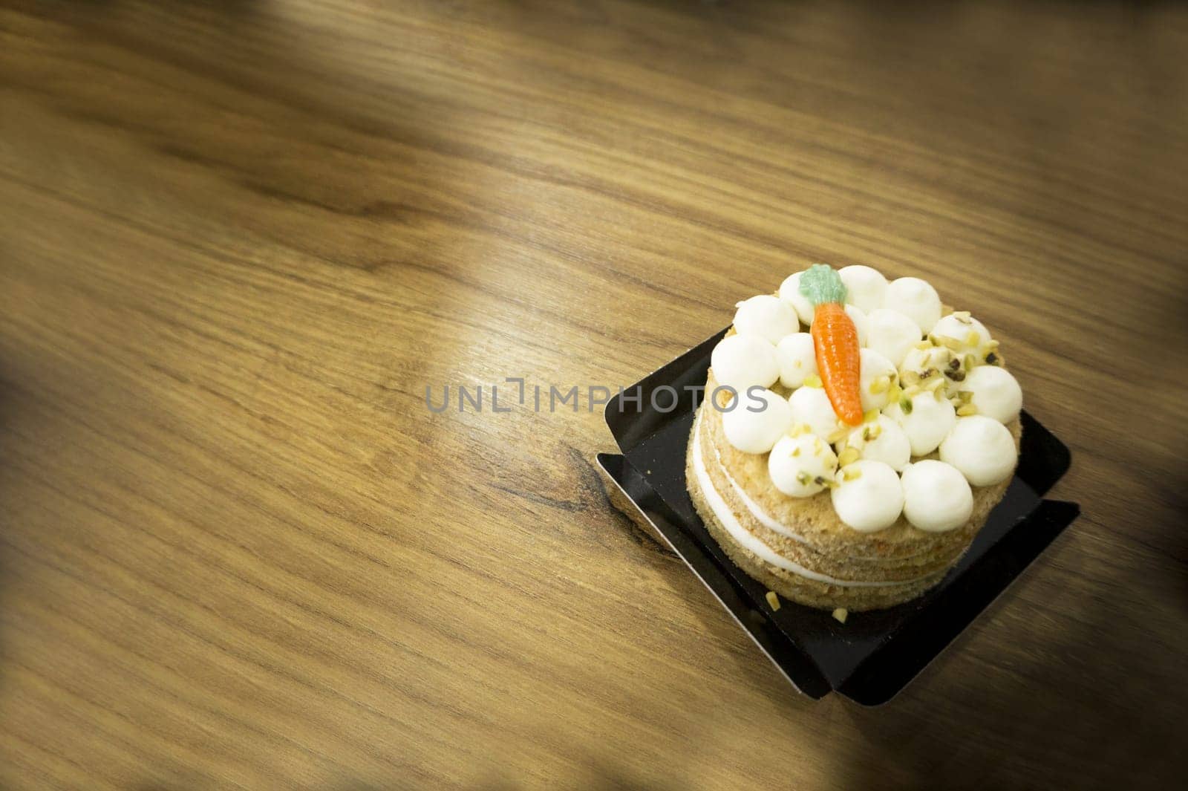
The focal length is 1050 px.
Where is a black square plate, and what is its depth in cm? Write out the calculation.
Pixel: (797, 627)
Edge pixels: (598, 460), (990, 602)
Apparent size = sqrt((990 - 598)^2 + (602 - 460)^2) = 417 px
Real size ≈ 12.5 cm
Depth = focal length * real size / apparent size = 1050 * 12.5 / 417 = 31.5 cm
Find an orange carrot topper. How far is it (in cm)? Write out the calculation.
Pixel: (834, 341)
Edge pixels: (817, 264), (852, 424)
Apparent size = sqrt((852 - 817)^2 + (424 - 264)^2) = 164 px
Real size ≈ 4.4 cm
Depth = focal length * real size / apparent size = 1050 * 4.4 / 164 = 28.2 cm
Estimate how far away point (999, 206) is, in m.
0.417
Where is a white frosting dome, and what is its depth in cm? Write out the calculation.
Pixel: (936, 497)
Edge pixels: (908, 465), (961, 524)
Apparent size = sqrt((961 - 908)^2 + (524 - 465)^2) = 79 px
Real size ≈ 2.1 cm
Depth = focal length * real size / apparent size = 1050 * 2.1 / 79 = 27.9 cm
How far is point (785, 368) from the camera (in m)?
0.290
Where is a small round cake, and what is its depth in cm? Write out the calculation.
Pixel: (852, 438)
Edge pixels: (781, 593), (924, 281)
Apparent size = sqrt((924 - 781)^2 + (593 - 281)^2) = 343 px
Real size ≈ 9.3 cm
Depth = focal length * real size / apparent size = 1050 * 9.3 / 343 = 28.5 cm
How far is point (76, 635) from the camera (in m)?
0.325
